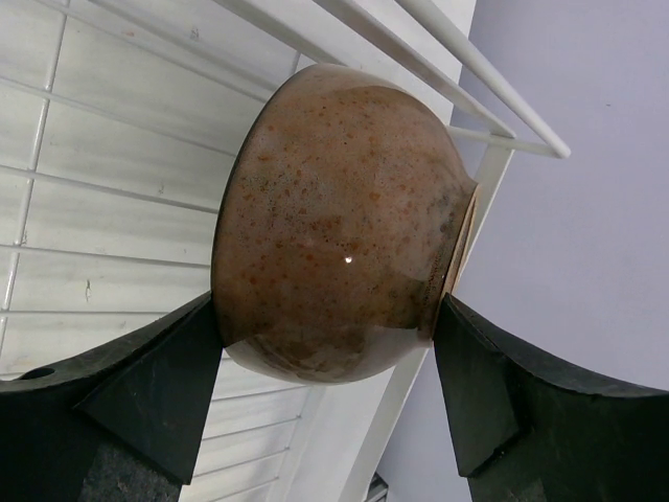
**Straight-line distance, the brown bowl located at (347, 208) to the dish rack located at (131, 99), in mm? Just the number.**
132

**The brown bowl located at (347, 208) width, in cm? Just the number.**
8

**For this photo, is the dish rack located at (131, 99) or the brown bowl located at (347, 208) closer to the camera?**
brown bowl

